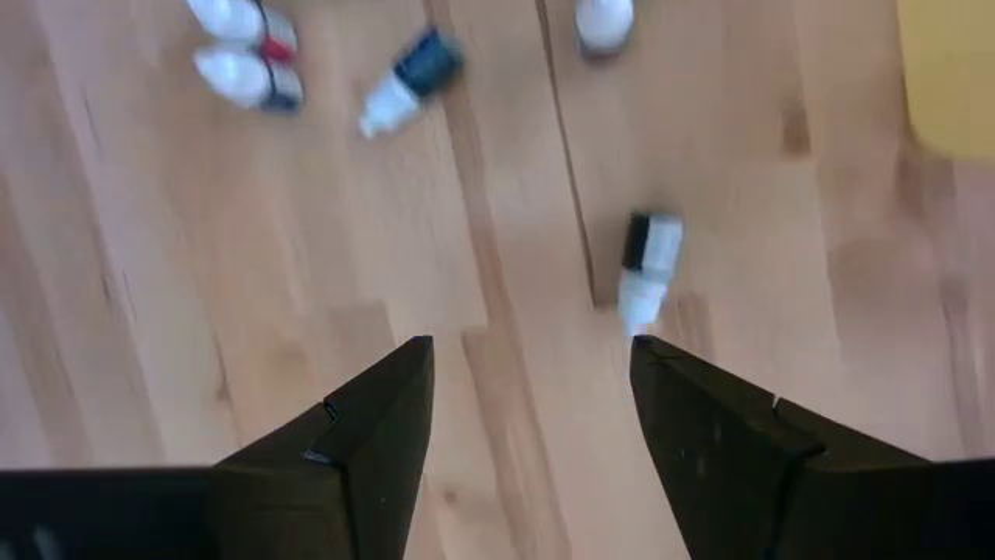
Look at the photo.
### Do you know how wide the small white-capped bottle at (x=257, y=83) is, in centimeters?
1.9 cm

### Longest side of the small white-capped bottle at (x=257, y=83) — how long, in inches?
1.7 in

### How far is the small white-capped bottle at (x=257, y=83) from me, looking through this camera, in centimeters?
18.5 cm

